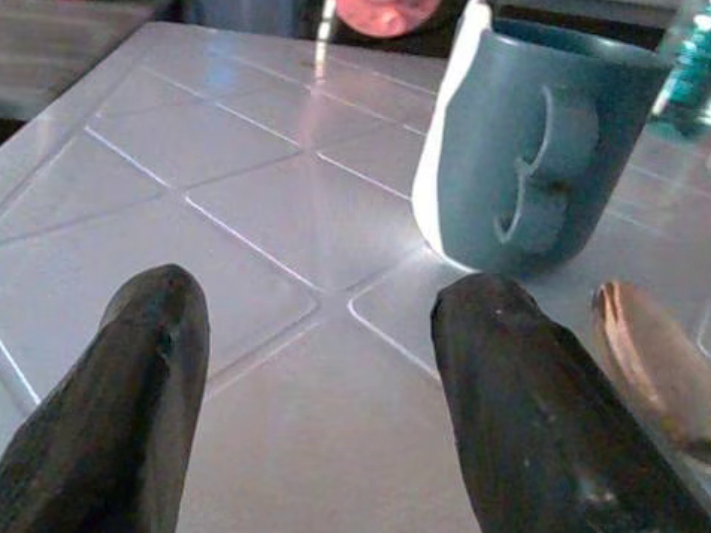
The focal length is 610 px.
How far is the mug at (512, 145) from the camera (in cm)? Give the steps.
Real size: about 7.1 cm
Opposite edges: (432, 120), (617, 178)
Apparent size = sqrt((617 - 432)^2 + (178 - 120)^2) = 194 px
Depth = focal length * real size / apparent size = 610 * 7.1 / 194 = 22.3 cm
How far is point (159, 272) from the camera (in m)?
0.093
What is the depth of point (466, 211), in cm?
23.6
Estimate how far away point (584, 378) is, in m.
0.067
